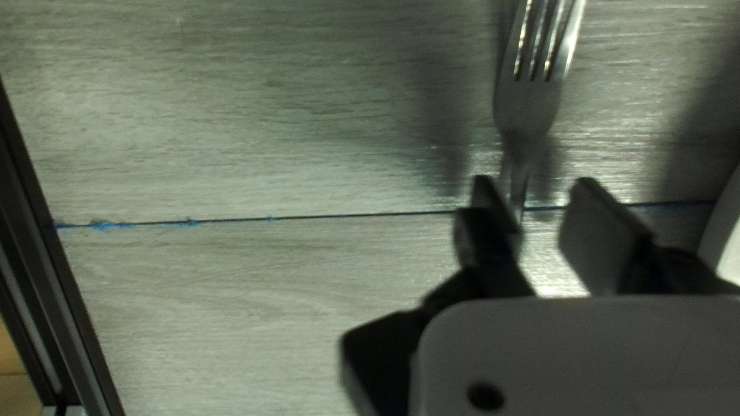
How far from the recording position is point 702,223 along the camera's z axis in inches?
6.60

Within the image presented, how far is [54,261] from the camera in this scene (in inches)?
6.98

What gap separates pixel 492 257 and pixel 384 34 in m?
0.084

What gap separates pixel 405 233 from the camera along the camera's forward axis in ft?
0.568

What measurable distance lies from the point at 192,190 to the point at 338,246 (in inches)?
2.51

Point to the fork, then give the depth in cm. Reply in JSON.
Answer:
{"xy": [527, 108], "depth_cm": 15.1}

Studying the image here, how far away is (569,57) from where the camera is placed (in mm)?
143

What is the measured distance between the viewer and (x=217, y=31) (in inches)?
5.67

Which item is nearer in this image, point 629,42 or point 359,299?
point 629,42

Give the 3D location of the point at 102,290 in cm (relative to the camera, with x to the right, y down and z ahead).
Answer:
(-11.9, 3.7, 18.7)

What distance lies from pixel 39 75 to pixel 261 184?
8.8 cm

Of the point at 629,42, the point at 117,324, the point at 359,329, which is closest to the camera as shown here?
the point at 359,329

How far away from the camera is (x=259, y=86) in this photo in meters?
0.151

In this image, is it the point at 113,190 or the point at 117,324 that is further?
the point at 117,324

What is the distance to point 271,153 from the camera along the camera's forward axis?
161 millimetres

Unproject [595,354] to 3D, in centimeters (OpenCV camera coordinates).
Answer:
(3.9, 2.5, 7.1)

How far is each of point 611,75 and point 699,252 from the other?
82 millimetres

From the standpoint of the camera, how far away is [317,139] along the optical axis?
0.158 m
